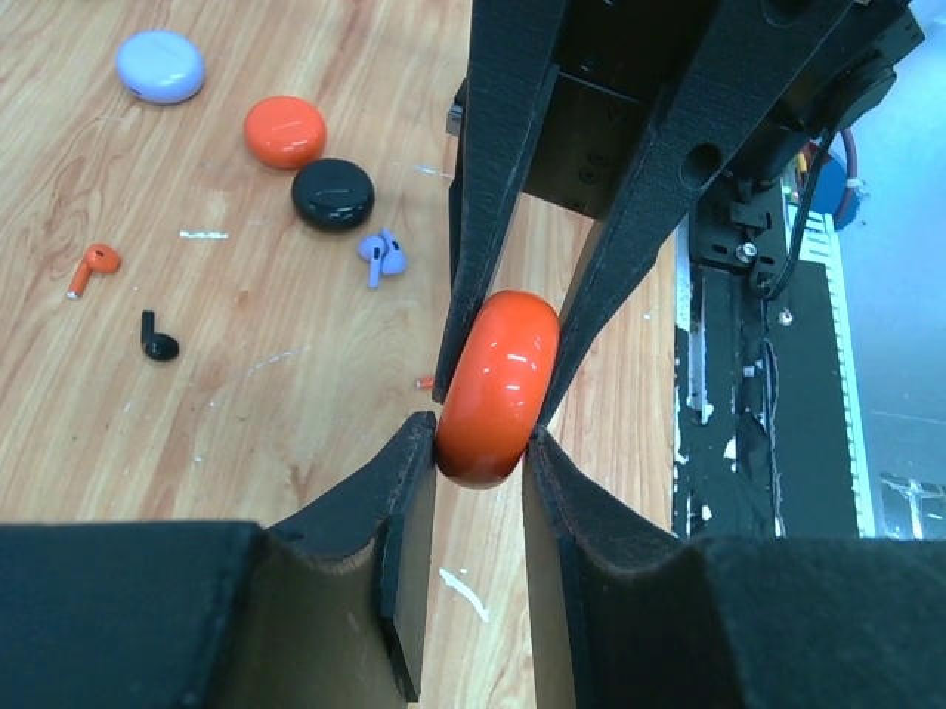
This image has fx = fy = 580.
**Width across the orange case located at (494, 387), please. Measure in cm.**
2.0 cm

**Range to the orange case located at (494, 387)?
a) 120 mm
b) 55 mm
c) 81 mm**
a)

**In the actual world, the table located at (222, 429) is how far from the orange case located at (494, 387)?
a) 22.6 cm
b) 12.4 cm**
a)

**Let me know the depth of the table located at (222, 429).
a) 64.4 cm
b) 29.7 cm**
b)

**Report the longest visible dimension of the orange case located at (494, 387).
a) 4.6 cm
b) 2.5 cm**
a)

